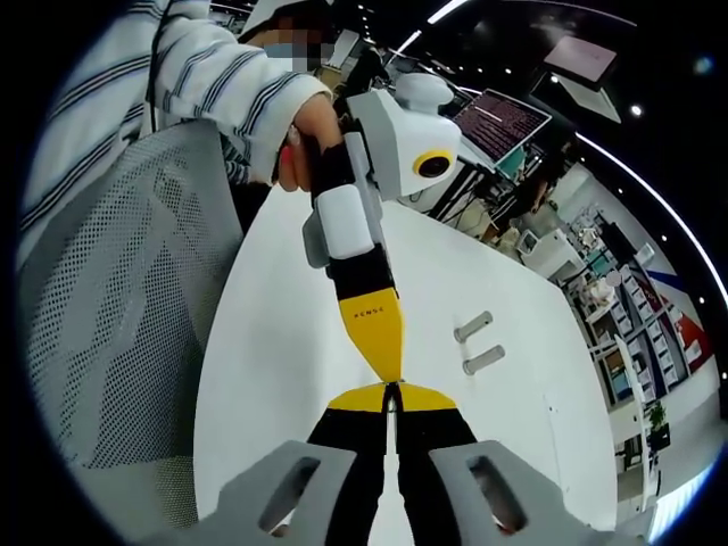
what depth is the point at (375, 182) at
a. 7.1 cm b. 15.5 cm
b.

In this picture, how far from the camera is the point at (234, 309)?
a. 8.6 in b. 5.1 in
a.

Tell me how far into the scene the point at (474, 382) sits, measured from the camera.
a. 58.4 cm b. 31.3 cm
b.

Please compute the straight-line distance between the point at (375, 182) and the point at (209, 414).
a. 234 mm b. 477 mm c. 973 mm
a.

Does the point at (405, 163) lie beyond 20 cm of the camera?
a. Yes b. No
b.

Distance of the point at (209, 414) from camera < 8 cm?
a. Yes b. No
b.

